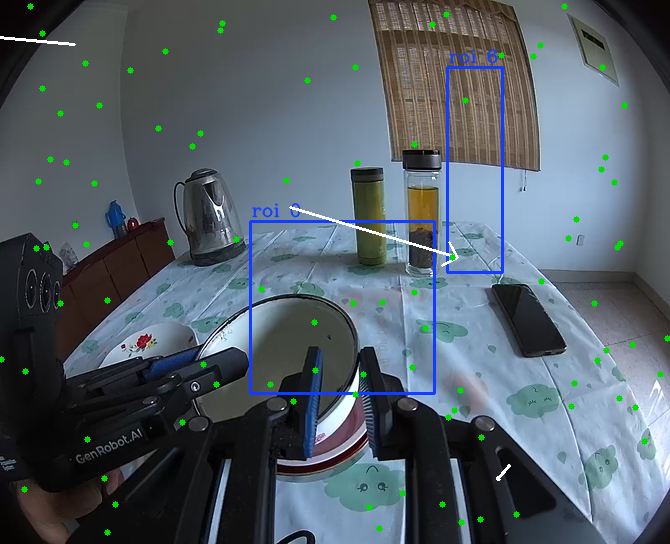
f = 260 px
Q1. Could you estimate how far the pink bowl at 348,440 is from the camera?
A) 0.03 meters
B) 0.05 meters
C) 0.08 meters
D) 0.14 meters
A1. D

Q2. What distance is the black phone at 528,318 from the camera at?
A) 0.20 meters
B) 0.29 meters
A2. B

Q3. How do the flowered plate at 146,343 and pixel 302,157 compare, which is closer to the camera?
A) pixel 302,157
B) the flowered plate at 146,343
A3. B

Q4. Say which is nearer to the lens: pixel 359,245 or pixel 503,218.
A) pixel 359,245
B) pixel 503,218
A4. A

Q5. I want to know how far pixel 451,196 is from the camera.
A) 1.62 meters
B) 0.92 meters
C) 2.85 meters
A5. A

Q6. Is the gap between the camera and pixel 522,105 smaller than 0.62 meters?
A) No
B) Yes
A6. A

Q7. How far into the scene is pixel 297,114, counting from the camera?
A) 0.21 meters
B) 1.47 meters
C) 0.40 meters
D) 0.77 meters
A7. B

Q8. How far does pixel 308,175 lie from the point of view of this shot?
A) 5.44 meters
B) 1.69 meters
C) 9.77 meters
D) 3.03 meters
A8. B

